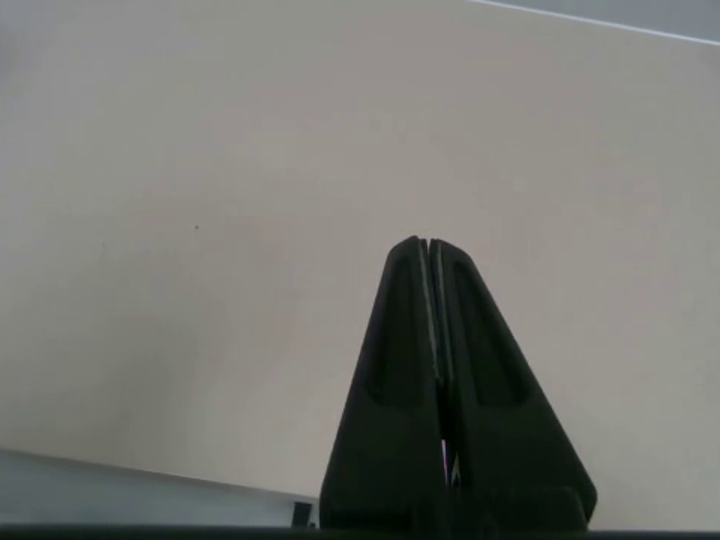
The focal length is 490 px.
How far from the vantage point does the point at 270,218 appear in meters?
0.37

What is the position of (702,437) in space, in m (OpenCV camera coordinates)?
(0.213, 0.104, 0.291)

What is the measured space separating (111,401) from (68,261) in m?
0.11

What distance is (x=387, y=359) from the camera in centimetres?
8.1

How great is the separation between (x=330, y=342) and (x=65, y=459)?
15.2 centimetres

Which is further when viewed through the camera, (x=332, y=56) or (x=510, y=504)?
(x=332, y=56)

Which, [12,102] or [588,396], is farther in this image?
[12,102]

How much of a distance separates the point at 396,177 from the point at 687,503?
0.30 metres

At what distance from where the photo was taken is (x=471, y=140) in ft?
1.46

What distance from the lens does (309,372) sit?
11.82 inches

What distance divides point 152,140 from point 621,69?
0.50 metres

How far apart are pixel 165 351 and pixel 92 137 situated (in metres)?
0.21

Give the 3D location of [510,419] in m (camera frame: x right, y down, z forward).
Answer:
(0.022, 0.022, 0.071)

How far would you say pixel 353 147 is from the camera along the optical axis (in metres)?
0.42

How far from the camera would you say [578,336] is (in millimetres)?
327

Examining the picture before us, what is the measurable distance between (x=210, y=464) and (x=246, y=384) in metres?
0.05

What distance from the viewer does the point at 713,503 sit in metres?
0.27

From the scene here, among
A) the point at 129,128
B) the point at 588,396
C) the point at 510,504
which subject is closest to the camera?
the point at 510,504

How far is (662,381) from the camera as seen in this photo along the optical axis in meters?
0.31

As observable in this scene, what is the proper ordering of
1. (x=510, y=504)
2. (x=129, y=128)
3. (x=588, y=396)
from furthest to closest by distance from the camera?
(x=129, y=128) > (x=588, y=396) > (x=510, y=504)

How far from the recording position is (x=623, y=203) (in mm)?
410

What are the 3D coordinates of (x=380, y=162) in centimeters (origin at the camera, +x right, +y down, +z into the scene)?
(1.8, -9.1, 41.5)
